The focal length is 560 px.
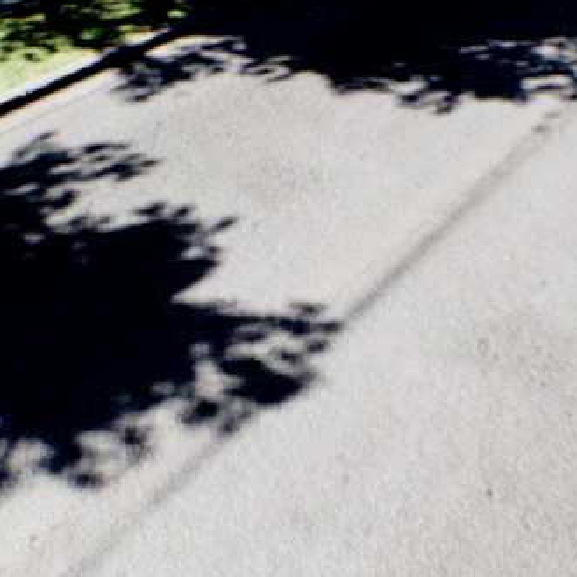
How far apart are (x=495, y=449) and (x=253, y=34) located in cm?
595

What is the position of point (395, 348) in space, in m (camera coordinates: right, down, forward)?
(0.80, 0.45, 4.10)

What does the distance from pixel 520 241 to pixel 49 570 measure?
4.19 m

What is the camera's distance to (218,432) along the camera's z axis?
3.74 m

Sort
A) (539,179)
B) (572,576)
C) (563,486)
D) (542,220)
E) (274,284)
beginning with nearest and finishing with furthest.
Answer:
(572,576) → (563,486) → (274,284) → (542,220) → (539,179)

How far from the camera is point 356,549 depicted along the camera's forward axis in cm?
322

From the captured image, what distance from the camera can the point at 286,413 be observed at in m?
3.81

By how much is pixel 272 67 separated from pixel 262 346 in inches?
157

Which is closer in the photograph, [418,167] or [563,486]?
[563,486]

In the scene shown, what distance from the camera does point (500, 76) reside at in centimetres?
639

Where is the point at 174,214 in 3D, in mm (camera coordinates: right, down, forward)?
(-1020, -656, 5131)

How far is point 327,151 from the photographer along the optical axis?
5.63m

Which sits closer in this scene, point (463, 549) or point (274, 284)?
point (463, 549)

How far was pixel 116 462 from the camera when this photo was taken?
11.9ft

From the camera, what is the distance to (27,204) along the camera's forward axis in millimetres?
5319

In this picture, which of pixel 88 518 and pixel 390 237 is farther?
pixel 390 237

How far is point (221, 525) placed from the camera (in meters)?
3.35

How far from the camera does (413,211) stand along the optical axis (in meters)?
5.02

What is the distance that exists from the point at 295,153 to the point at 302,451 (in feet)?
10.3

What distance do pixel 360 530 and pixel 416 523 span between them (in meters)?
0.34

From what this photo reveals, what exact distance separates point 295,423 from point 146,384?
1.11m

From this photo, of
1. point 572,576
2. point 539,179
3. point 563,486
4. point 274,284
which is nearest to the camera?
point 572,576

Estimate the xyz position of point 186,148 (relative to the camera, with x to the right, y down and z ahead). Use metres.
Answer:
(-1.02, -1.41, 5.77)
